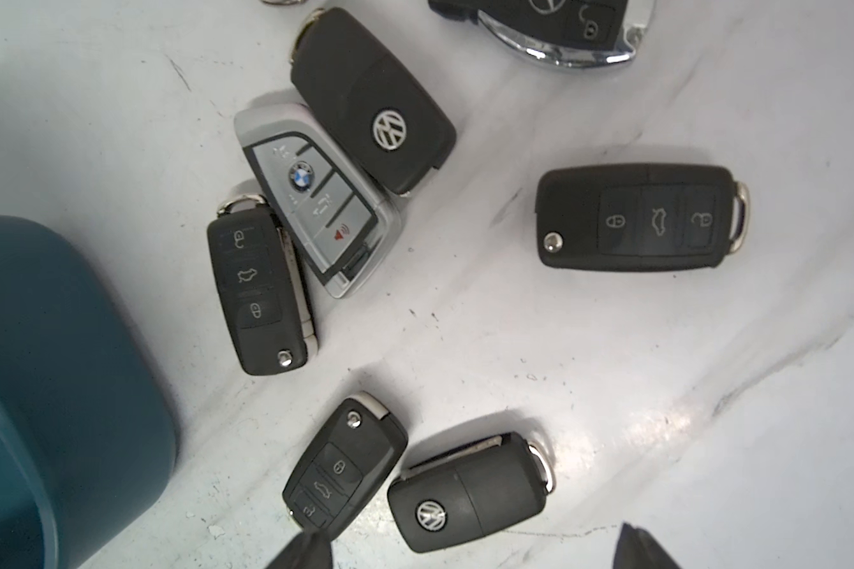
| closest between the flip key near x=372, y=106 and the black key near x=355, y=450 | the flip key |
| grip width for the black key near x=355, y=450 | 3.3 centimeters |
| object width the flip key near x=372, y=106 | 3.4 centimeters |
